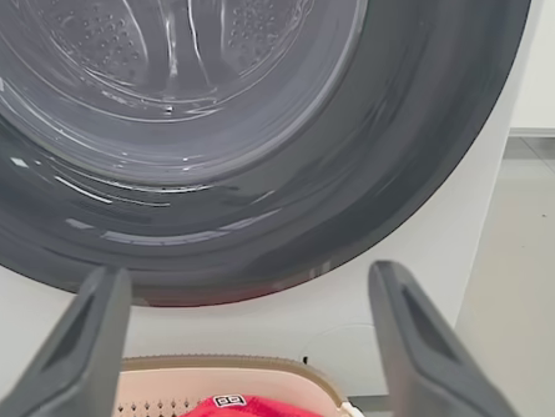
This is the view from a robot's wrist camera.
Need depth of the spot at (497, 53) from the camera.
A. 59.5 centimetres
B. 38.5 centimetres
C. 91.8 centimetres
B
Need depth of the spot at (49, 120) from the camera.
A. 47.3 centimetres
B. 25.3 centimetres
A
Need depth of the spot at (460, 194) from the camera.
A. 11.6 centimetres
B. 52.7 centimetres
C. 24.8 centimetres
B
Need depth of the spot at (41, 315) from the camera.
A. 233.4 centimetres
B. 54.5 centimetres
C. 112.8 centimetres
B
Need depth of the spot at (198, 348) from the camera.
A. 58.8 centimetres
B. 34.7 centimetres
A
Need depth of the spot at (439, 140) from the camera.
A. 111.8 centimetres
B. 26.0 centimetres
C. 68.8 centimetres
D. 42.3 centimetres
D
